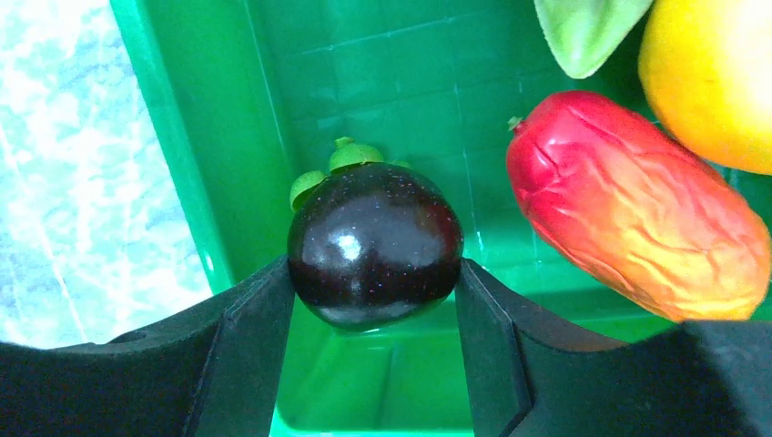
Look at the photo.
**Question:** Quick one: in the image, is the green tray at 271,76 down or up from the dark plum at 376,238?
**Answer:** Up

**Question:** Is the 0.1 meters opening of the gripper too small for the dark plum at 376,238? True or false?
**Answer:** False

